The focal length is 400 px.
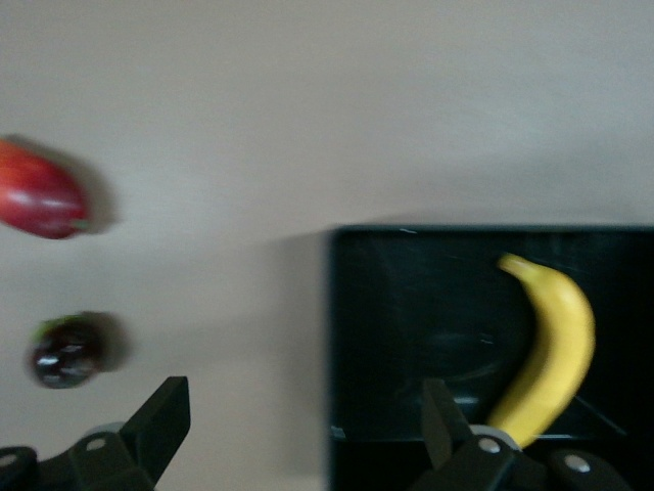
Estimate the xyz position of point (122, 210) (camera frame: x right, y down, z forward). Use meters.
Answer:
(-0.196, -0.037, 0.371)

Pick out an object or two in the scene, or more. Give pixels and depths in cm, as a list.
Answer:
- banana (553, 358): 35.6 cm
- tray (410, 307): 38.6 cm

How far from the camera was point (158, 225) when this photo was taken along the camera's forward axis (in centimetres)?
37.4

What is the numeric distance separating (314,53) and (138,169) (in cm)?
19.3

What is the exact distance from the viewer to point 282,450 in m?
0.410

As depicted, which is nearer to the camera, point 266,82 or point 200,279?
point 266,82

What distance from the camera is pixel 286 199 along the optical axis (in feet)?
1.218

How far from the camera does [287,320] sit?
0.389 metres

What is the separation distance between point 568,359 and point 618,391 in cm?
10.7

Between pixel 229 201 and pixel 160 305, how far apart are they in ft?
0.404

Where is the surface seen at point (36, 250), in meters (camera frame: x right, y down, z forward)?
(-0.282, 0.000, 0.376)

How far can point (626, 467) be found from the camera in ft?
1.227

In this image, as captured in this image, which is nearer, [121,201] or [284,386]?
[121,201]

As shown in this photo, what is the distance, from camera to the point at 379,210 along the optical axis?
373 millimetres

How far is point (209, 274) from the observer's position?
381 millimetres

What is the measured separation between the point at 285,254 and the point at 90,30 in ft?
0.864

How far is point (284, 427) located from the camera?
0.406 m
